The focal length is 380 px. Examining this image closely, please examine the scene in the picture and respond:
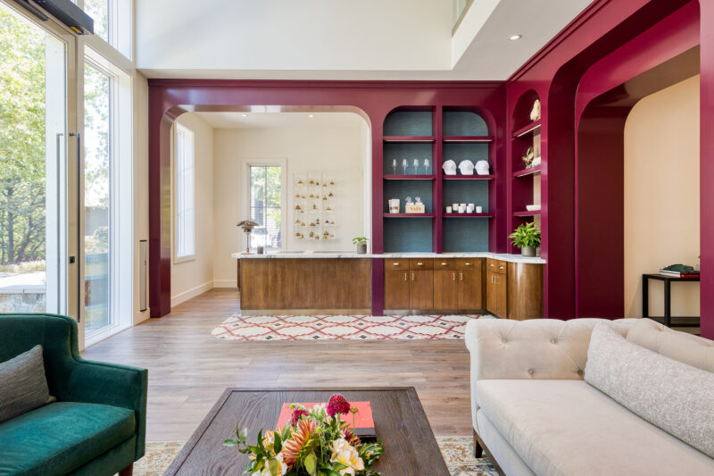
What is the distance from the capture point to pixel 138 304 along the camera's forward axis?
4785 millimetres

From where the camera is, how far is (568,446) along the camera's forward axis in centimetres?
124

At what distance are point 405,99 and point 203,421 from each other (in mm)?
4725

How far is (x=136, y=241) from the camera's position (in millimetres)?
4711

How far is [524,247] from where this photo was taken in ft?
14.7

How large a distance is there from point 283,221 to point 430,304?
401cm

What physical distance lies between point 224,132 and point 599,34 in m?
6.73

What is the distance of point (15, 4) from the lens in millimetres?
2830

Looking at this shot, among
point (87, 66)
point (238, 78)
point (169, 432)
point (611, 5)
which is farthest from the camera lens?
point (238, 78)

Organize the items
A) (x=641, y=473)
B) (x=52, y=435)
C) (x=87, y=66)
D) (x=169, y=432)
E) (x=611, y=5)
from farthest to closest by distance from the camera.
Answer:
(x=87, y=66) → (x=611, y=5) → (x=169, y=432) → (x=52, y=435) → (x=641, y=473)

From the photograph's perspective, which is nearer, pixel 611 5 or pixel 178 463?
pixel 178 463

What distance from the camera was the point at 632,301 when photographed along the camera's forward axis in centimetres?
416

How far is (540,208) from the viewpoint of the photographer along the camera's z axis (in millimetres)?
4312

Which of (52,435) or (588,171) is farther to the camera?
(588,171)

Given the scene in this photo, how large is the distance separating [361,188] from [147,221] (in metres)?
4.17

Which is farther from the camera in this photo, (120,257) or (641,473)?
(120,257)

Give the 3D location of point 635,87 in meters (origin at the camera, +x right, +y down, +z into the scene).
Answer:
(2.56, -1.38, 3.48)

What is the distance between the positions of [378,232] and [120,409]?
12.9 feet

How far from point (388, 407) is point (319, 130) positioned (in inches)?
278

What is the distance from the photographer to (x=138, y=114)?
481 centimetres

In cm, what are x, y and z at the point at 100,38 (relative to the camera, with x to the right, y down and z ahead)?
(-273, -212, 402)

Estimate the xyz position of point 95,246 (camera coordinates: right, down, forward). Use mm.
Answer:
(-2903, 89, 4188)

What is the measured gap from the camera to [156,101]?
16.6 feet
